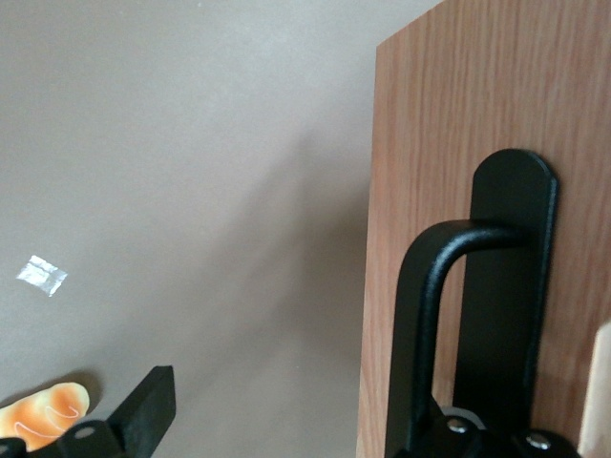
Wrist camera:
**Measure the surface at 554,102 to the surface at 16,139, straight line. A rough figure will do.**
about 35 centimetres

**Measure the surface at 214,115 to the surface at 106,430, straight line. A rough figure will do.**
about 27 centimetres

**Measure the surface at 437,14 to the surface at 570,114, straight line. A rough figure will do.**
about 8 centimetres

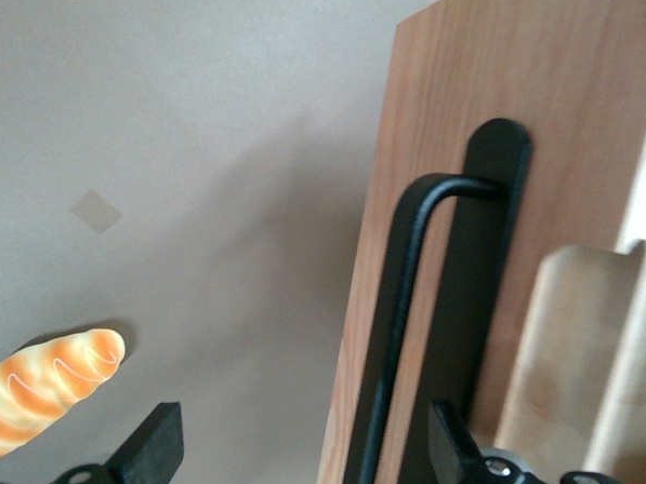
**Measure the surface at 241,470 to the surface at 234,305, straight line. A rough figure will do.**
about 18 centimetres

**Measure the surface at 477,288 to the surface at 153,176, straight line. A rough figure will do.**
about 29 centimetres

**Measure the surface at 83,440 to the surface at 542,395, straight line. A rough figure will do.**
about 39 centimetres

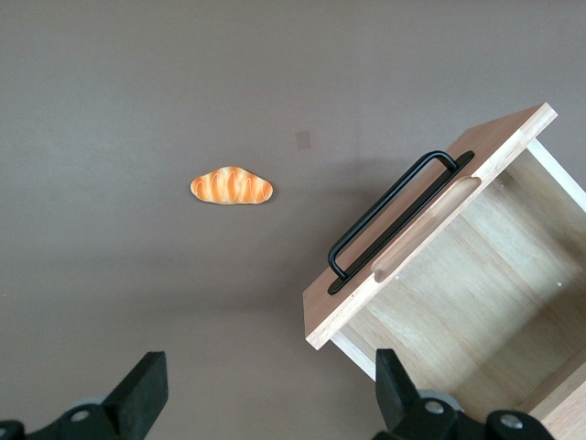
**Measure the surface at 424,335 to the surface at 509,281, straight line. A rough figure will do.**
about 12 centimetres

**Measure the surface at 208,267 to the surface at 490,308, straight line. A rough figure will do.**
about 44 centimetres

**Measure the surface at 217,384 to the surface at 362,61, straight line. A rough figure will do.**
about 63 centimetres

